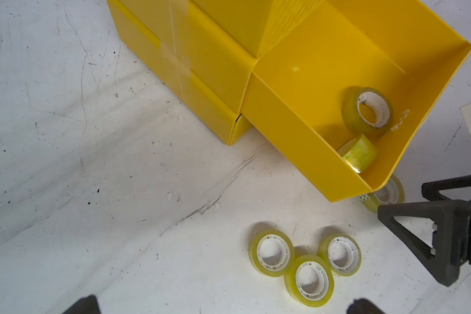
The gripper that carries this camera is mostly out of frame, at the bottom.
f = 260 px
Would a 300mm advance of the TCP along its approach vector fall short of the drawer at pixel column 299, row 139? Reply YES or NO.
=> NO
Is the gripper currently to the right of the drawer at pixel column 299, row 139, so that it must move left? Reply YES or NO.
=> NO
